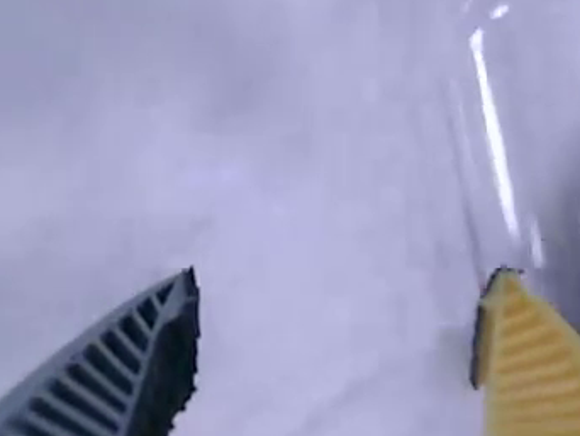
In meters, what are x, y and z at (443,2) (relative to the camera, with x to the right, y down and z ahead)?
(0.036, -0.051, 0.180)

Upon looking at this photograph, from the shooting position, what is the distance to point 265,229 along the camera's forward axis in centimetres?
17.3

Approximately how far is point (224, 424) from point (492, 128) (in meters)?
0.094

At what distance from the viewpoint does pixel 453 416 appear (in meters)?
0.192

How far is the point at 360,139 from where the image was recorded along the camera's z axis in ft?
0.581

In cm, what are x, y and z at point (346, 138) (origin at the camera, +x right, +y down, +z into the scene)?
(1.3, -1.8, 17.6)

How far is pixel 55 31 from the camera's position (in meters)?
0.155

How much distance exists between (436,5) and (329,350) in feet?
0.277

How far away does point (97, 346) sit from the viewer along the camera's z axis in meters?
0.105

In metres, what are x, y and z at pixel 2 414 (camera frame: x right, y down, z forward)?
(-0.034, 0.023, 0.091)

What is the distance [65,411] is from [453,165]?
4.64 inches

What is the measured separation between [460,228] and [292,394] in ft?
0.183

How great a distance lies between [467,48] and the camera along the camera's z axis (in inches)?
7.22

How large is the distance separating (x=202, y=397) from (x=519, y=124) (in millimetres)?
99

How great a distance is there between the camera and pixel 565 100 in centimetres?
19.1

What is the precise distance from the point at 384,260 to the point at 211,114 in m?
0.053

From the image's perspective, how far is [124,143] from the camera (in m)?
0.161

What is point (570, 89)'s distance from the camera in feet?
0.627
